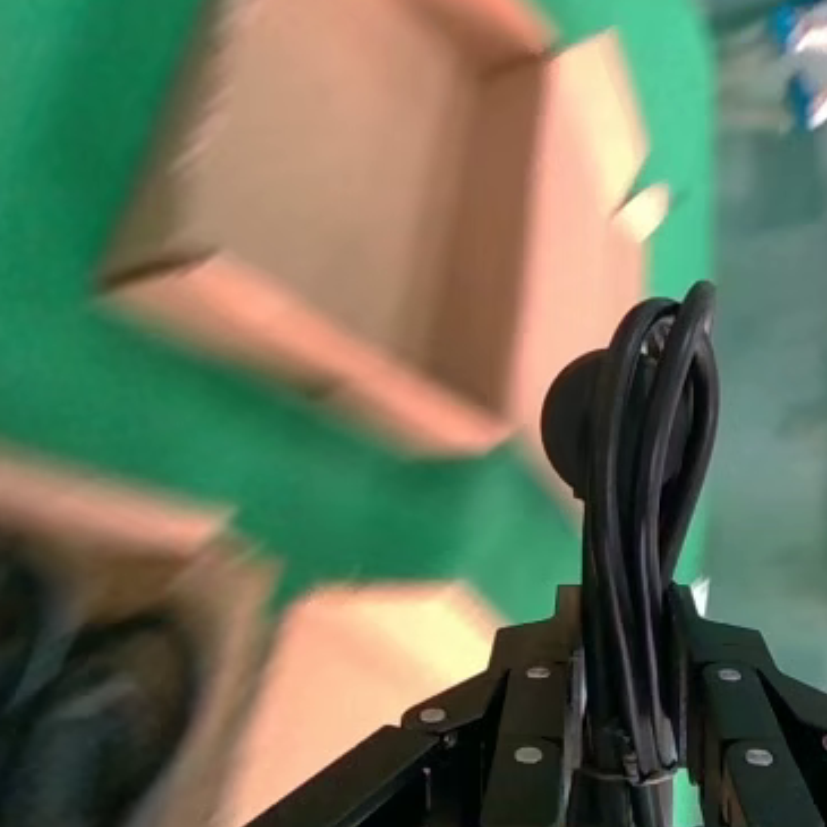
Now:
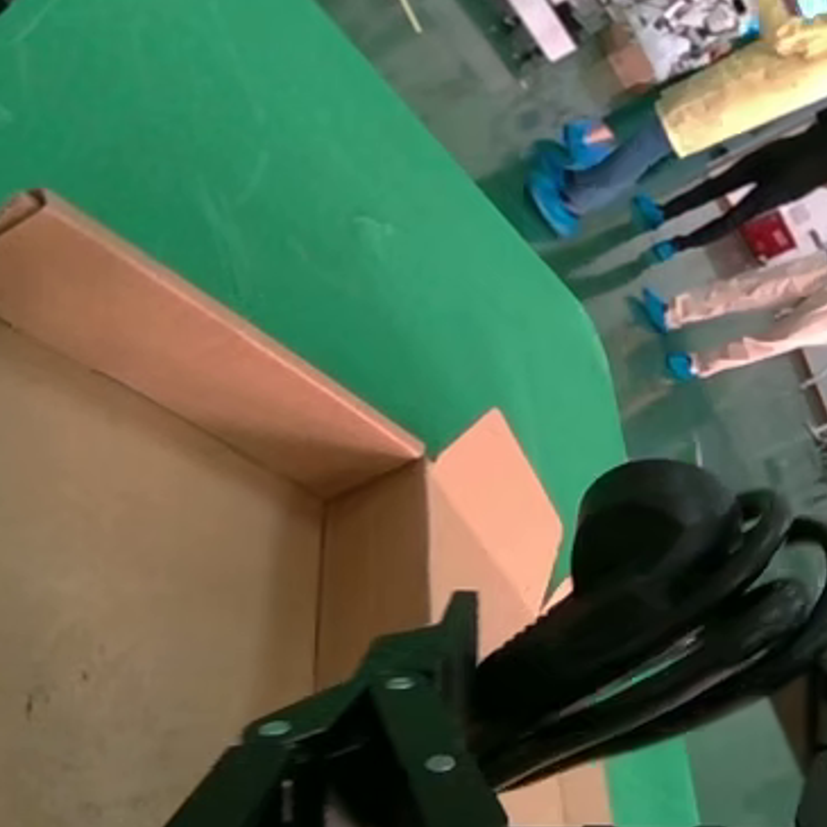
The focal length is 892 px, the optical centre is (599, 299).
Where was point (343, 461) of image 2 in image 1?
[498, 39]
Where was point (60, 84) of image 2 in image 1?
out of view
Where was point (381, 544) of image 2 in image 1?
[516, 99]
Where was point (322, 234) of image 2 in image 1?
out of view
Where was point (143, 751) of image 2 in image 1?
[367, 155]
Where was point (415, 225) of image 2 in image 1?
out of view
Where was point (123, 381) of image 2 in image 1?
out of view
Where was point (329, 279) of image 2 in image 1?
out of view
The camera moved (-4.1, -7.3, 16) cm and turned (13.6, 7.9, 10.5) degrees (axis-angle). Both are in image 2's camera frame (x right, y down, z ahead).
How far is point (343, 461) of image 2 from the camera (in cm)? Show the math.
In image 1: (498, 39)
Lens distortion: small
With the camera's turn undone = (498, 39) rotated by (-13.6, -7.9, -10.5) degrees = (350, 286)
Parallax in y = 286 - 461 = -175 px
Pixels from centre = 286 - 299 = -13 px
Depth = (focal length * move down - pixels from centre * move ahead) / parallax = (892 * (-7.3) - (-13) * 16) / (-175) = (-6511.6 - (-208)) / (-175) = -6303.6 / (-175) = 36.0 cm
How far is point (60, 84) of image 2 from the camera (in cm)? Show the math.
In image 1: out of view, so can't triangulate
Estimated depth ~ 36.1 cm
